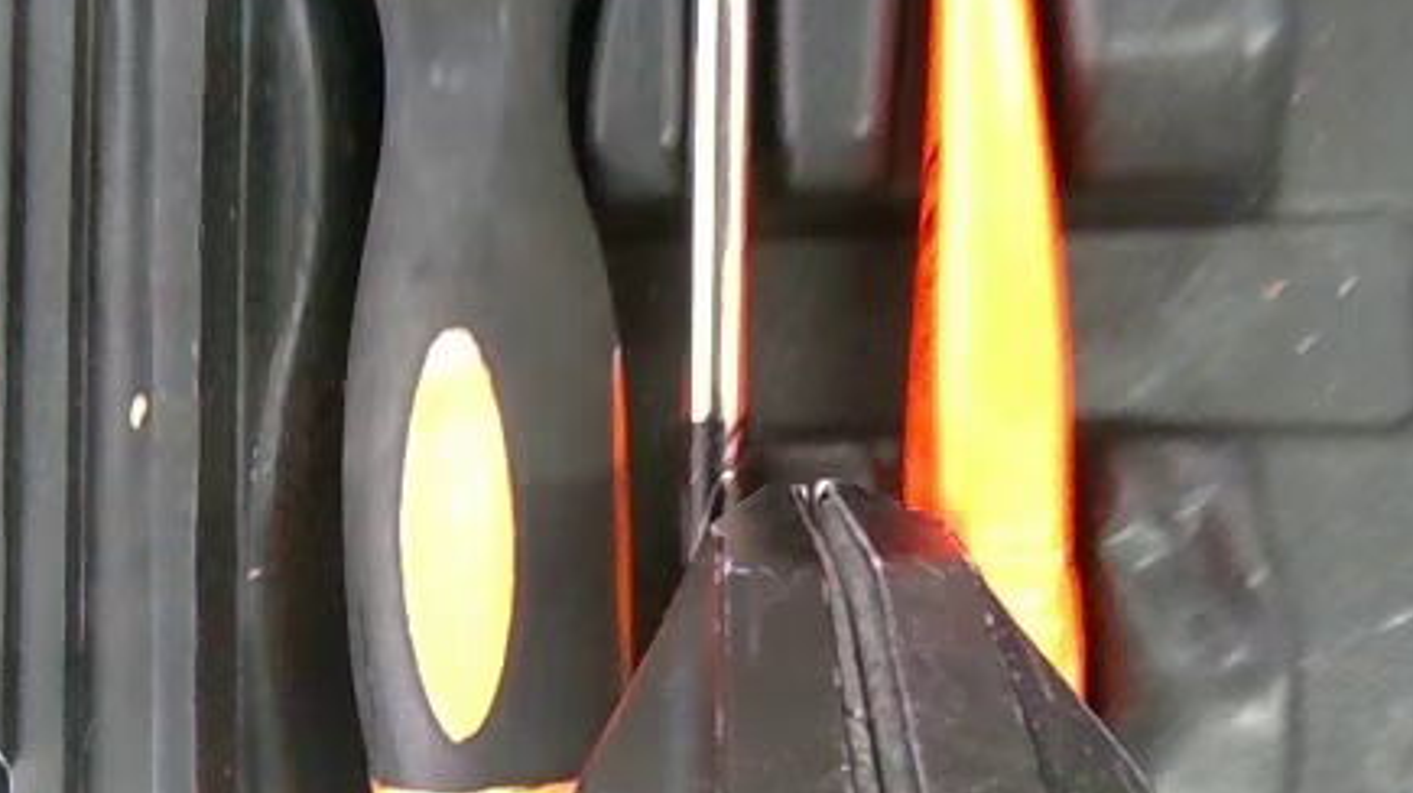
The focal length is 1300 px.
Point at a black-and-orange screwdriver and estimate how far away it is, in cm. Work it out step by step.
Location: (485, 401)
Endpoints: (362, 284), (605, 284)
Apparent span = 605 − 362 = 243 px
Real span ≈ 2.0 cm
Distance from the camera = focal length × real span / apparent span = 1300 × 2.0 / 243 = 10.7 cm
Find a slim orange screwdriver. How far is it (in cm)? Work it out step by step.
Location: (989, 378)
Endpoints: (923, 187), (1056, 182)
Apparent span = √((1056 − 923)² + (187 − 182)²) = 133 px
Real span ≈ 1.0 cm
Distance from the camera = focal length × real span / apparent span = 1300 × 1.0 / 133 = 9.8 cm
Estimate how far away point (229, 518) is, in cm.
10.7
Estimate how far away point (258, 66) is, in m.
0.107
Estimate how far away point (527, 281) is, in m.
0.103
